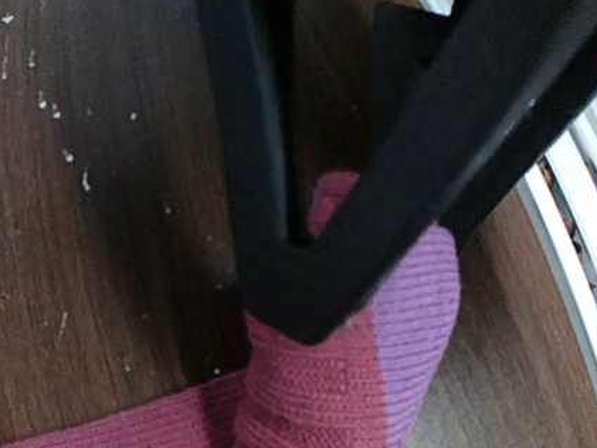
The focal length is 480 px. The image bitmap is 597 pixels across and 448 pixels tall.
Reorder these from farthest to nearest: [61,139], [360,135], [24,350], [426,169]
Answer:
[360,135], [61,139], [24,350], [426,169]

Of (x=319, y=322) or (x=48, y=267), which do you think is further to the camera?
(x=48, y=267)

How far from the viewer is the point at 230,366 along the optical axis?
0.363 ft

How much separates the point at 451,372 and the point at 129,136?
111mm

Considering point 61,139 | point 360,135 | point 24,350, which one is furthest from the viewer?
point 360,135

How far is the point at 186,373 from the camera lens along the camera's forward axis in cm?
10.7

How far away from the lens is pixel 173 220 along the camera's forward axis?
12.0 centimetres

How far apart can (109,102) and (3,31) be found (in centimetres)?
4.9

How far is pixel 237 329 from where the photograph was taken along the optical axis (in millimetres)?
114

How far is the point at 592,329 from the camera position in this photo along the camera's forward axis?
14.4cm

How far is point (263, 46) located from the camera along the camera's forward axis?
66mm

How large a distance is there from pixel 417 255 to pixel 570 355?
92 mm

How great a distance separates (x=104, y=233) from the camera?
114 millimetres

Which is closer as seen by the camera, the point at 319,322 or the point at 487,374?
the point at 319,322

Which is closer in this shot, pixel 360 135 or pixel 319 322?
pixel 319 322

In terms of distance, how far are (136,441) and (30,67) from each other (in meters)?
0.109

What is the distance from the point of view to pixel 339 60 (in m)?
0.155

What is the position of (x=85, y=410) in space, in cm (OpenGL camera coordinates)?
(-5.0, -4.2, -9.8)

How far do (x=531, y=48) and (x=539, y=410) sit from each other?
4.84 inches

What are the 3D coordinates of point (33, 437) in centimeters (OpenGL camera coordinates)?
(-6.2, -4.8, -9.2)

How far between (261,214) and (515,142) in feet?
0.221

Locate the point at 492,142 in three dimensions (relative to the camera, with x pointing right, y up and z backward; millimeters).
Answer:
(23, 10, -54)

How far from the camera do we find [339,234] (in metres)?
0.067
